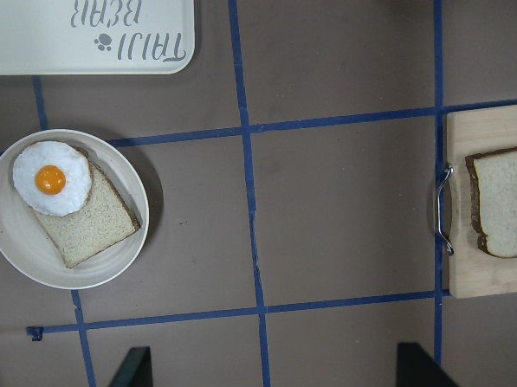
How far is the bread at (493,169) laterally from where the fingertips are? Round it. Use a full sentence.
Measured sideways from the fingers, the position of the bread at (493,169) is 28 cm to the right.
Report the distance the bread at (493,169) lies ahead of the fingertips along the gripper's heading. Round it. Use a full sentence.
The remaining forward travel before the fingers are even with the bread at (493,169) is 33 cm.
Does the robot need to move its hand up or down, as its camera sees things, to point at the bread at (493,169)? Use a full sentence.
Aiming the end effector at the bread at (493,169) requires, in the camera image, a move up.
